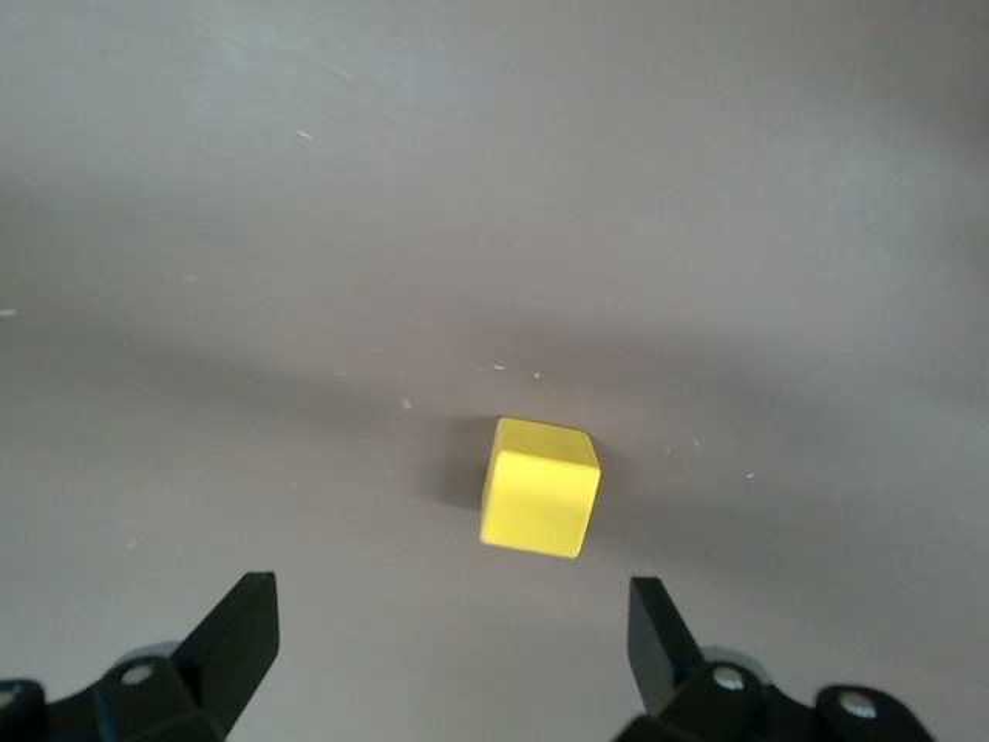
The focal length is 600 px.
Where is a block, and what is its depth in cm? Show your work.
Position in the image: (540, 487)
Edge pixels: (530, 551), (552, 426)
Apparent size = √((552 - 530)² + (551 - 426)²) = 127 px
Real size ≈ 6.5 cm
Depth = focal length × real size / apparent size = 600 × 6.5 / 127 = 30.7 cm
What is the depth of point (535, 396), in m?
0.323
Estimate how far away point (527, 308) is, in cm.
30.9
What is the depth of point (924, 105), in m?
0.277
